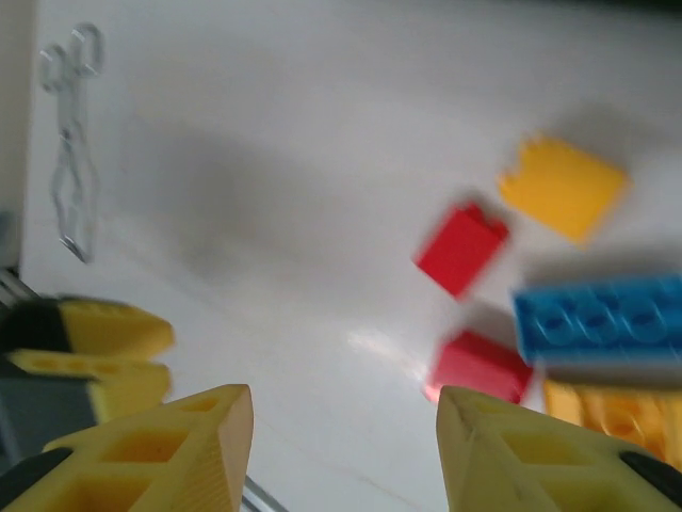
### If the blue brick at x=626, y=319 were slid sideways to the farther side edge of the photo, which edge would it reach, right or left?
Left.

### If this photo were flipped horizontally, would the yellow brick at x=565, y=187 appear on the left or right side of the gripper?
Left.

